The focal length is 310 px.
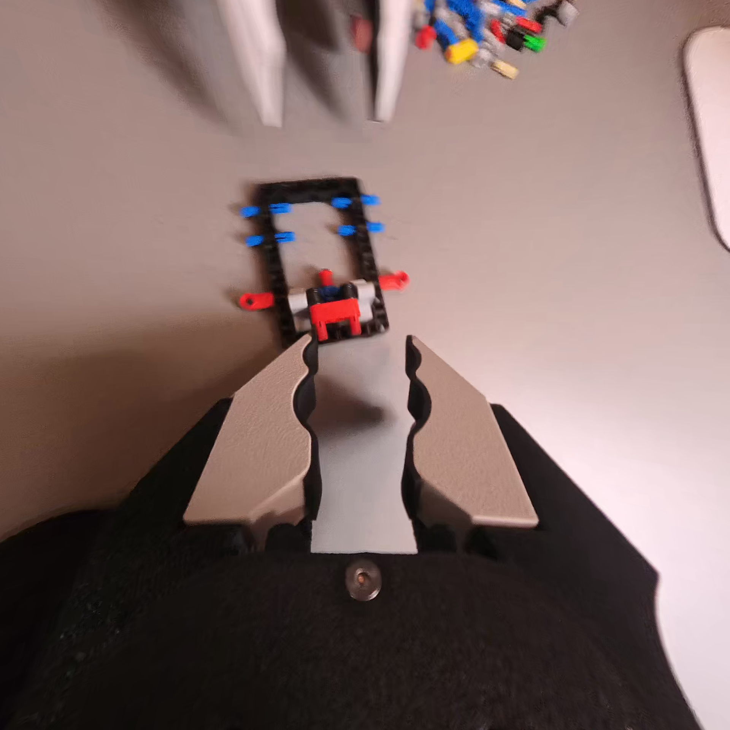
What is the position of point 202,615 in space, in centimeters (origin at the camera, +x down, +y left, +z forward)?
(3.7, 2.4, 4.5)

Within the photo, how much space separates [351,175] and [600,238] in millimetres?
161

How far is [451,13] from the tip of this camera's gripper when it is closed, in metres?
0.217

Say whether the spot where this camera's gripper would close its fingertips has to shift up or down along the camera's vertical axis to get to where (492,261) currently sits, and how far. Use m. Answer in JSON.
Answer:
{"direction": "up", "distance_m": 0.047}

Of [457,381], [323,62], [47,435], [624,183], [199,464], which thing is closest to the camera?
[199,464]

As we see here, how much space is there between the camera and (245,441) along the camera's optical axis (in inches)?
3.10

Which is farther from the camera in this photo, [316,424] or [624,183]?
[624,183]

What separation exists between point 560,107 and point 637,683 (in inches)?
10.86

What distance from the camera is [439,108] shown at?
0.611 feet

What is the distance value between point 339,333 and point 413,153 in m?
0.120

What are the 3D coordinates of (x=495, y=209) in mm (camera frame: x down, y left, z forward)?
(-94, -80, 186)

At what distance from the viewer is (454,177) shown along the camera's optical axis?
0.184 m

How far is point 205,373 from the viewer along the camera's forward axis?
0.514ft

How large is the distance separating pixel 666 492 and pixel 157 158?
349mm

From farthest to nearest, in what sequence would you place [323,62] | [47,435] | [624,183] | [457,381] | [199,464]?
[624,183]
[323,62]
[47,435]
[457,381]
[199,464]

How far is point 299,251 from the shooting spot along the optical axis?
6.63 inches

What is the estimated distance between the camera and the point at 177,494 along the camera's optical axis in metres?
0.066

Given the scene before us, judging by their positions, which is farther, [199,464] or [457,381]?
[457,381]

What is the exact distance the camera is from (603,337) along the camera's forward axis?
0.621ft

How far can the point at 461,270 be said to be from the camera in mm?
180

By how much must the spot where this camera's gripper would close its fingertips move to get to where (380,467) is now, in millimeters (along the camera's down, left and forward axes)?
(69, -8, 13)

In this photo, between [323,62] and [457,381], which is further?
[323,62]

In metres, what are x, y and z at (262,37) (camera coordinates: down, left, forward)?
(-0.126, 0.039, 0.117)

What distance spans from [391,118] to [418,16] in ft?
0.206

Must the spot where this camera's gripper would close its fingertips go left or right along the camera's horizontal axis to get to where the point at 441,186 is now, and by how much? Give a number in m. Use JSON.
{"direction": "right", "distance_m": 0.046}

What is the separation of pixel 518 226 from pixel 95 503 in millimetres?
271

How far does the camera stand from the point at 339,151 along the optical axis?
17.6cm
